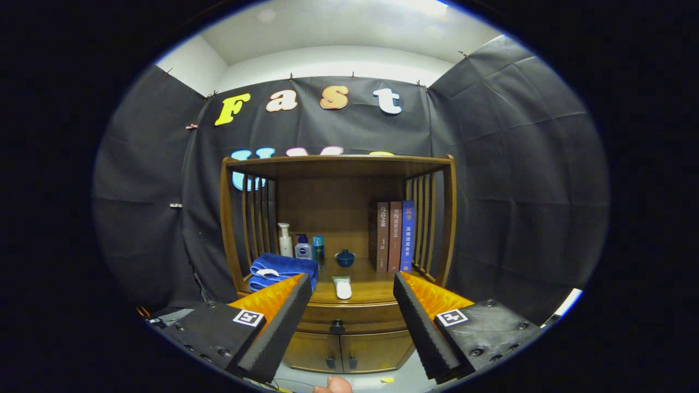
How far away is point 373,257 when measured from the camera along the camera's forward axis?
0.59 m

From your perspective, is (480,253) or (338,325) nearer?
(338,325)

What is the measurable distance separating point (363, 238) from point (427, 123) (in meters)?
0.98

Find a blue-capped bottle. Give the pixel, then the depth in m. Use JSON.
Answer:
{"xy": [303, 247], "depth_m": 0.587}

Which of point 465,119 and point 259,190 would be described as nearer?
point 259,190

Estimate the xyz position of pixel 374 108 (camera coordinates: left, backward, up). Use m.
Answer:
(-0.135, -1.022, 0.724)

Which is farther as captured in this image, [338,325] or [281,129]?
[281,129]

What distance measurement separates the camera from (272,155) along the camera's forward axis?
0.99 m

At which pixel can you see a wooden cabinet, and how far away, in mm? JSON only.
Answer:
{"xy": [336, 185], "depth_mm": 701}

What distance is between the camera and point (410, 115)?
103.3 cm

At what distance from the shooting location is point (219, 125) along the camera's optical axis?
0.95m

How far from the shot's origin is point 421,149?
3.386ft

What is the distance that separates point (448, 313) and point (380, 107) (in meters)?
1.26

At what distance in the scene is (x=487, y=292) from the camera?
0.63 meters

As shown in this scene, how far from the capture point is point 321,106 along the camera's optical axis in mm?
1006

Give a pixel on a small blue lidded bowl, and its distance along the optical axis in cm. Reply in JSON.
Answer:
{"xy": [344, 257], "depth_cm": 59.7}

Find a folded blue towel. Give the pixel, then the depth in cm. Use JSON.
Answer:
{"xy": [284, 268], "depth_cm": 43.6}

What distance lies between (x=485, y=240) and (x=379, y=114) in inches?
41.95

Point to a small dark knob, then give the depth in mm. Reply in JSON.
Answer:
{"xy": [337, 327], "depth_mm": 358}

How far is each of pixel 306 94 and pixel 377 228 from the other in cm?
115.3

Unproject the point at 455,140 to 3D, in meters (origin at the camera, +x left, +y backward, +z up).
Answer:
(-0.653, -0.947, 0.470)

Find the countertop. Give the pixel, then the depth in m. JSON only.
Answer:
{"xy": [368, 288], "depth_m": 0.441}

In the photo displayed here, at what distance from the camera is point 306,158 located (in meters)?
0.36
